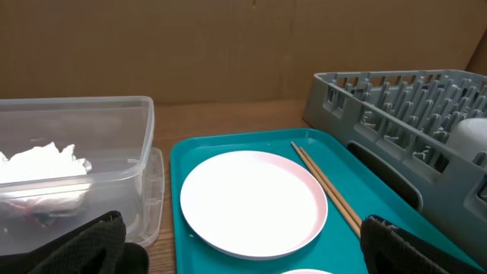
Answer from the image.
To center the teal tray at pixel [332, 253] on the tool axis, the gripper moves 0.099 meters to the right and 0.164 meters down.
Straight-line range from the fingertips to the chopstick at pixel [347, 212]: 0.273 meters.
In this image, the plate at pixel [254, 205] sits on the gripper's right.
